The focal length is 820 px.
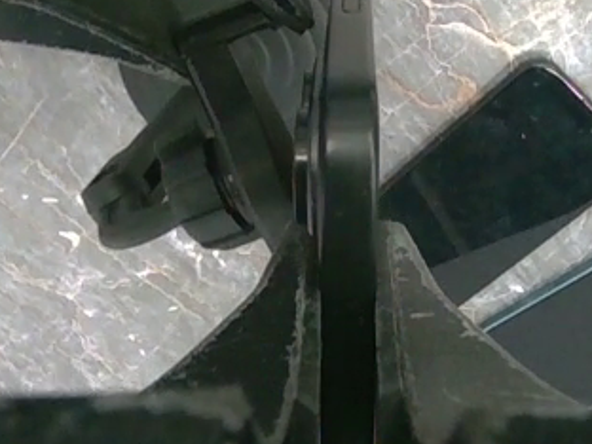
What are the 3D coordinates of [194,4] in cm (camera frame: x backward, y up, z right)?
(-18.7, 5.0, -2.3)

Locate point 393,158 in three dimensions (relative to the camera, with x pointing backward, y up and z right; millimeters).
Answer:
(-384, 30, 46)

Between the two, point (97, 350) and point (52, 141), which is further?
point (97, 350)

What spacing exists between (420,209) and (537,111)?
0.073 metres

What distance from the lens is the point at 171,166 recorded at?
7.60 inches

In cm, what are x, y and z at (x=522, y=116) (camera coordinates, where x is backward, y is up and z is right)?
(-35.4, 4.7, 10.1)

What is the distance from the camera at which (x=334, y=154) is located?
0.103 meters

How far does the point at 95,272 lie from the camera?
0.446 meters

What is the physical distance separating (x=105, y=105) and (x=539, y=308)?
23.2 centimetres

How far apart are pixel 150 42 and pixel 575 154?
0.244 metres

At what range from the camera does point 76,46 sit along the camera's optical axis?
15.8 centimetres

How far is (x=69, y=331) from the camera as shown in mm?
468

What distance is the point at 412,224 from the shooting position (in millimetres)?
391

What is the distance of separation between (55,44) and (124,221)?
7.4 cm

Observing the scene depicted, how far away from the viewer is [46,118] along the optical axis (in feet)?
1.332

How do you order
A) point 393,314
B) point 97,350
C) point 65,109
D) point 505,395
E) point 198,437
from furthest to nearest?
point 97,350, point 65,109, point 393,314, point 505,395, point 198,437

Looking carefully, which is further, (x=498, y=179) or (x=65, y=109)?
(x=65, y=109)

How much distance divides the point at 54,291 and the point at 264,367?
393 millimetres

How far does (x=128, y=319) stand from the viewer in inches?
18.00

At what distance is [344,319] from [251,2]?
10.2 cm

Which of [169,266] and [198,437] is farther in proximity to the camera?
[169,266]

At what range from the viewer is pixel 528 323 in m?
0.406

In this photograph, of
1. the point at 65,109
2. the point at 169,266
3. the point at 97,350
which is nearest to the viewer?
the point at 65,109
